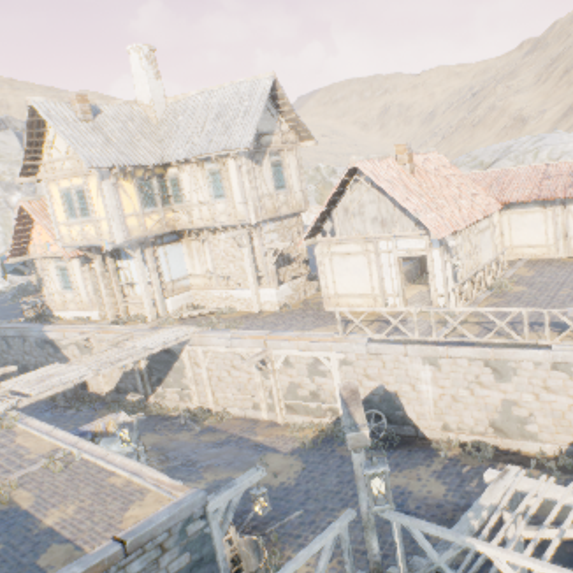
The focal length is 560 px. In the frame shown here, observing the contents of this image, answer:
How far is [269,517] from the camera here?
15831 millimetres

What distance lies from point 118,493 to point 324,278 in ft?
42.7

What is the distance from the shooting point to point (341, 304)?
76.0 ft

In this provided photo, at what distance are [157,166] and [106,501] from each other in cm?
1725

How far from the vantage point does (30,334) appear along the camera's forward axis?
30.4m

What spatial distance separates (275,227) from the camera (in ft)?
84.1

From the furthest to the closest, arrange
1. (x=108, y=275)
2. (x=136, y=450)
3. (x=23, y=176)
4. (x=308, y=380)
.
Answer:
(x=108, y=275) → (x=23, y=176) → (x=308, y=380) → (x=136, y=450)

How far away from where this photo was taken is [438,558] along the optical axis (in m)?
7.04

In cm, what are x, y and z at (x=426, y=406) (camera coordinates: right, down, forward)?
(464, 394, 1785)

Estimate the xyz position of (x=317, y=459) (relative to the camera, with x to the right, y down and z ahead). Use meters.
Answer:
(1.13, 5.63, 18.37)

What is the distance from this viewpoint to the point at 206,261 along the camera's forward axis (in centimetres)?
2739

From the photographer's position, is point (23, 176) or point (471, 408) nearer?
point (471, 408)

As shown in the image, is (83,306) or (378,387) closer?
(378,387)

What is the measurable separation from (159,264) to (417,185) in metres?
12.5

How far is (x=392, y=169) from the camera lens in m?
21.3

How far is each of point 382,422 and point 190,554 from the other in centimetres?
890

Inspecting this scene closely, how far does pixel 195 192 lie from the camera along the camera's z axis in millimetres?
25770

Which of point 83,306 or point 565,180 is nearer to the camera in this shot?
point 565,180

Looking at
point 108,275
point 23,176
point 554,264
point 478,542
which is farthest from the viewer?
point 108,275

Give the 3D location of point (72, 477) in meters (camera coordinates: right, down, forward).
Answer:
(-4.54, 4.22, 13.45)

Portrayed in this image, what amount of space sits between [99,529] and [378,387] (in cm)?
1016

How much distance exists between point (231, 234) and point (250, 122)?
4679 millimetres

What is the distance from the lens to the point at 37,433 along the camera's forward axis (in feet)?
53.3
